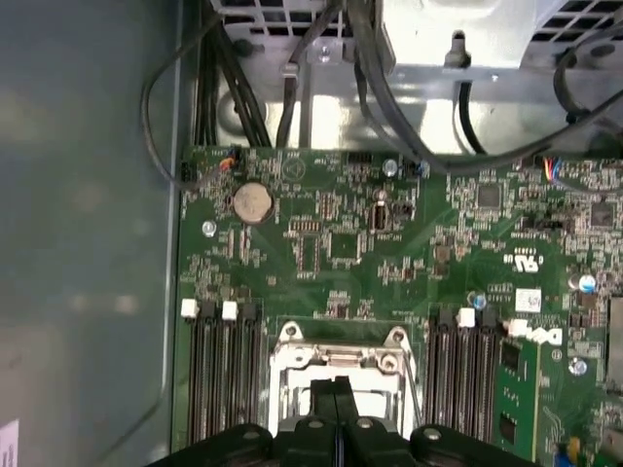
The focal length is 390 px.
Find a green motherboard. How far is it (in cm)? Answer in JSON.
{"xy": [351, 245], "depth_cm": 20.3}
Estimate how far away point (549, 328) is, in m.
0.198
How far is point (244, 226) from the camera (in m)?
0.206
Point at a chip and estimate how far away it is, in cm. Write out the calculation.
Position in the image: (602, 211)
Edge pixels: (602, 202), (602, 227)
Apparent span = 227 - 202 = 25 px
Actual span ≈ 1.3 cm
Distance = focal length × actual span / apparent span = 390 × 1.3 / 25 = 20.3 cm
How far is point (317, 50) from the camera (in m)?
0.214
